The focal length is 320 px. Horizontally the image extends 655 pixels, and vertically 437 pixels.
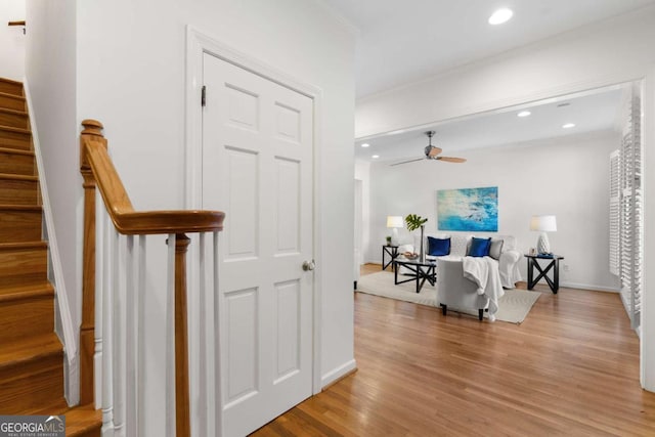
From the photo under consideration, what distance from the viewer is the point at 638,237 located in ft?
8.44

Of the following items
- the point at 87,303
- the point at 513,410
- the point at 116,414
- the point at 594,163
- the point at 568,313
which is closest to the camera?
the point at 116,414

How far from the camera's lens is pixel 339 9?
2.36 m

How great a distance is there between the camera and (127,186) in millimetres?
1332

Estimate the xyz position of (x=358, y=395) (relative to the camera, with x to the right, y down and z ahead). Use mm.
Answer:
(216, 1223, 2217)

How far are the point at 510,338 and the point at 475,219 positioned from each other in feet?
12.2

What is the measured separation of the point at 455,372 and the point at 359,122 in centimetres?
289

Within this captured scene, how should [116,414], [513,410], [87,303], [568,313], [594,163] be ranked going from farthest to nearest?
[594,163]
[568,313]
[513,410]
[87,303]
[116,414]

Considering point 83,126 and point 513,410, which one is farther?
point 513,410

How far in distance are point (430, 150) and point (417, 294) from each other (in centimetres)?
225

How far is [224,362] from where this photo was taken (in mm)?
1677

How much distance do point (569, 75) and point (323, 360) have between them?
9.82 ft

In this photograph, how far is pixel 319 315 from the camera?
224 centimetres

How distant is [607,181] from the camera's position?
17.4 feet

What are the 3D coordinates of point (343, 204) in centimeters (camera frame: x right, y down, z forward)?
(12, -11, 248)

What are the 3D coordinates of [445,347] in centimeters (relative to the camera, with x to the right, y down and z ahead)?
(112, 122, 303)

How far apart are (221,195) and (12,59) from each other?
3269 mm

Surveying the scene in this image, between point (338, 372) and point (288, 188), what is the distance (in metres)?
1.44

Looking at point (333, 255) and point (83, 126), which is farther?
point (333, 255)

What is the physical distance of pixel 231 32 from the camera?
5.69 ft

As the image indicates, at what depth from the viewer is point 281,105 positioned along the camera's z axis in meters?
2.02

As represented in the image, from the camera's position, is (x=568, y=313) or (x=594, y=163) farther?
(x=594, y=163)

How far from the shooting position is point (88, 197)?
1.18m
